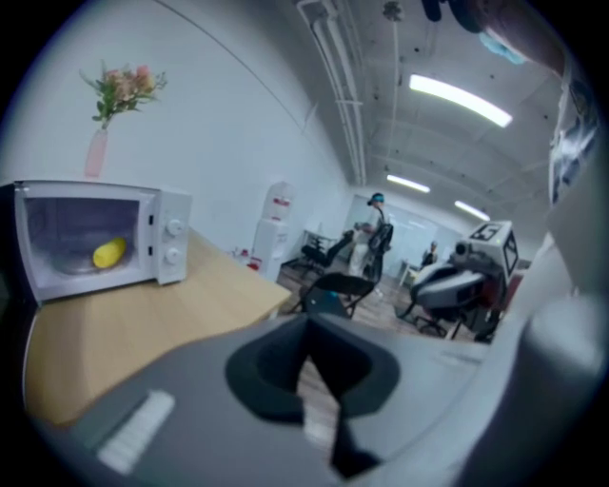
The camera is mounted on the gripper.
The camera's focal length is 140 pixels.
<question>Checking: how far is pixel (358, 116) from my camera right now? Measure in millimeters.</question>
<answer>1644</answer>
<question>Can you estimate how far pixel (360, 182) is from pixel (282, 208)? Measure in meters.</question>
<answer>3.793</answer>
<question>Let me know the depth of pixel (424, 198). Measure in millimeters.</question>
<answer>3795</answer>
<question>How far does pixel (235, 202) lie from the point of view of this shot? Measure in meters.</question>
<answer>1.229</answer>
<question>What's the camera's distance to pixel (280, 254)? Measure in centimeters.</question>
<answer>176.8</answer>
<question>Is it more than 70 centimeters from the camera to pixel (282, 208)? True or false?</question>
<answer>true</answer>
